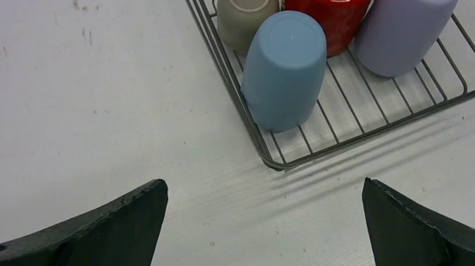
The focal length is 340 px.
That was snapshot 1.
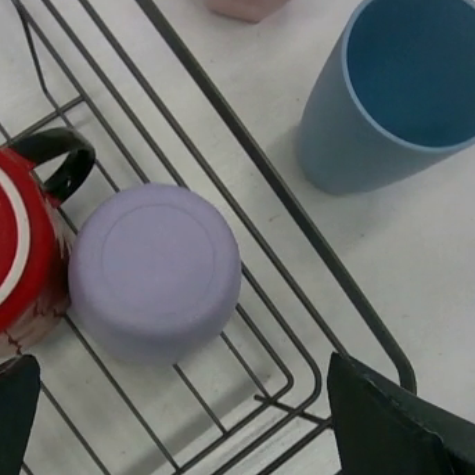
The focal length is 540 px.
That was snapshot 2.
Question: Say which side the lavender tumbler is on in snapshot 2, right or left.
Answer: Left.

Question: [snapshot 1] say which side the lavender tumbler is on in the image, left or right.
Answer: Right.

